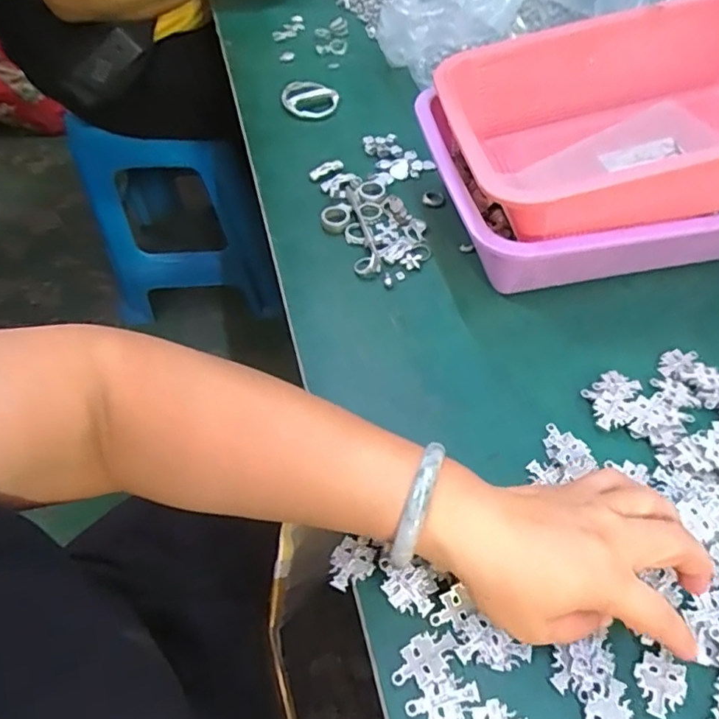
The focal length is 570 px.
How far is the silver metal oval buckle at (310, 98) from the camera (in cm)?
62.1
